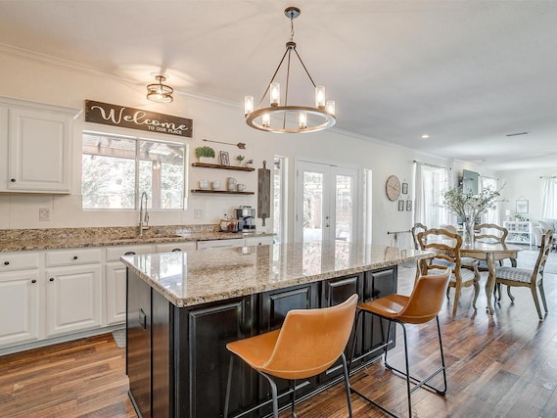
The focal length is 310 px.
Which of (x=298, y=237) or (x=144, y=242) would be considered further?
(x=298, y=237)

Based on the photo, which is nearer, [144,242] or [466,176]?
[144,242]

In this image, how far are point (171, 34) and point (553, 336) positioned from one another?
449 cm

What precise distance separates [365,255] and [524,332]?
2207 mm

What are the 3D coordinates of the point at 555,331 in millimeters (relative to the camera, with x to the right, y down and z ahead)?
(2819, 1244, 3049)

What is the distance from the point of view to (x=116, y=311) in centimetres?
302

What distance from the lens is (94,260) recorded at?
9.41 ft

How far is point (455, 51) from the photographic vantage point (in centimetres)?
271

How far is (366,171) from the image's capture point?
20.6ft

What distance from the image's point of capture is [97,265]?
2886 mm

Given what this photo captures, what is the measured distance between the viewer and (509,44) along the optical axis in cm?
255

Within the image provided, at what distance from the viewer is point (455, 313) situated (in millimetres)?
3493

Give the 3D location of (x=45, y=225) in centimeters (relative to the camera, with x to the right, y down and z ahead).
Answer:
(-228, 16, 308)

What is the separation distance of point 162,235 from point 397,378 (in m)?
2.80

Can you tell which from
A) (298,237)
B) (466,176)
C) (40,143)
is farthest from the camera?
(466,176)

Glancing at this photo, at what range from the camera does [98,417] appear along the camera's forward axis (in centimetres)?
186

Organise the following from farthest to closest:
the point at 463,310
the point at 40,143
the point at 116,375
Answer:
1. the point at 463,310
2. the point at 40,143
3. the point at 116,375

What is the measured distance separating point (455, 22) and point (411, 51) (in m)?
0.47

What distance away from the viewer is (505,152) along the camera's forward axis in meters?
7.25

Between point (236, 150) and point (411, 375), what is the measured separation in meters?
3.32

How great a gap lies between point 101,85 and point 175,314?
3.00 m

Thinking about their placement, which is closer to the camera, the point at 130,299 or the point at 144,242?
the point at 130,299

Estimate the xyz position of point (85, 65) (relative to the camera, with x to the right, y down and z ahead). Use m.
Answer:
(-1.95, -1.46, 3.17)
